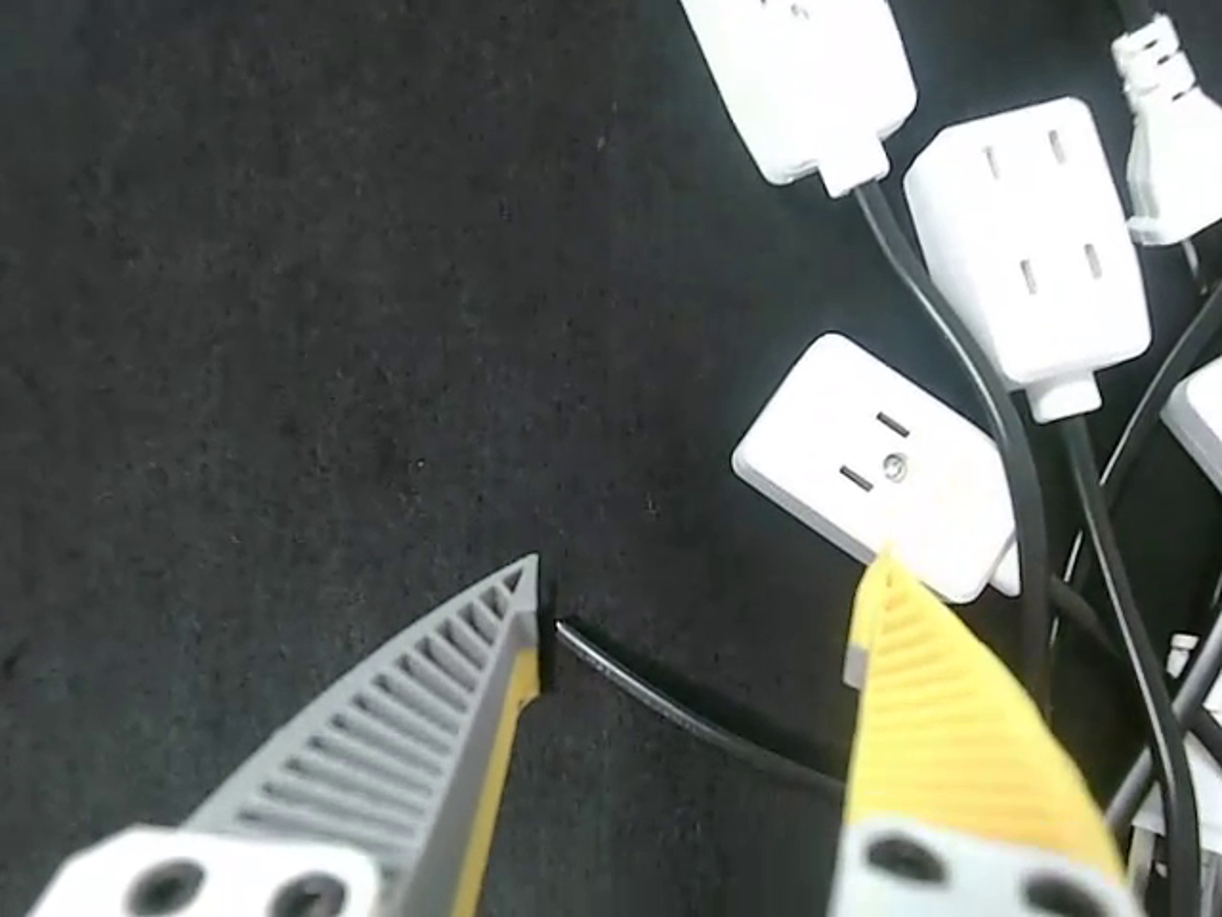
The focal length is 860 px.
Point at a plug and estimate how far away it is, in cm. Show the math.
Pixel: (1028, 249)
Opposite edges: (988, 118), (1077, 412)
Size in the image = √((1077 − 988)² + (412 − 118)²) = 307 px
Physical size ≈ 5.4 cm
Depth = focal length × physical size ÷ size in the image = 860 × 5.4 ÷ 307 = 15.1 cm
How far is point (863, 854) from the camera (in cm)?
7.3
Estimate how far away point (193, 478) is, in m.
0.164
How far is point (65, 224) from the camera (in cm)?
16.5
